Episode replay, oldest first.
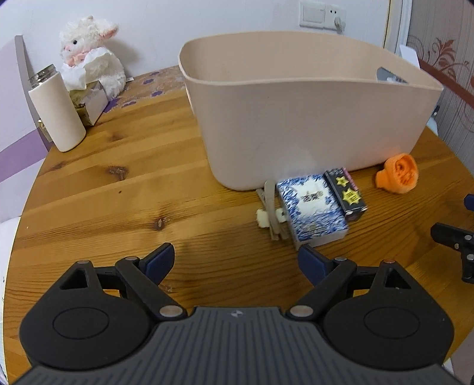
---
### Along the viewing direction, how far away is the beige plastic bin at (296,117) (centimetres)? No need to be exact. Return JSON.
{"result_cm": 15}

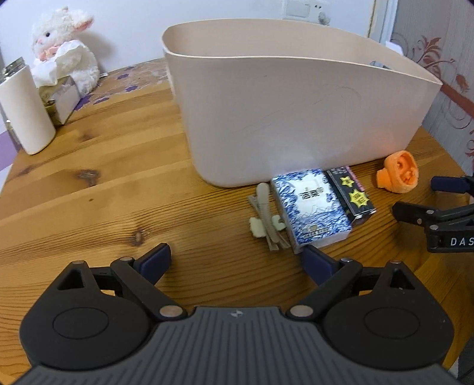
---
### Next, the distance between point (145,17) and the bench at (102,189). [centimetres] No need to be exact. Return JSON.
{"result_cm": 46}

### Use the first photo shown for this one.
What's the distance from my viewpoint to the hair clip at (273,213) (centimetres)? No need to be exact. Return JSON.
{"result_cm": 19}

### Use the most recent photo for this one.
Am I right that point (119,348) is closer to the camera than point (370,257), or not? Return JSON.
{"result": true}

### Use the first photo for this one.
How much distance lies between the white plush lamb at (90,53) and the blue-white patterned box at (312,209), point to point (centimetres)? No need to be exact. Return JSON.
{"result_cm": 51}

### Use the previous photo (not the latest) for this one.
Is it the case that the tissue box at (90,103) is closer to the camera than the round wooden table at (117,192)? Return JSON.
{"result": false}

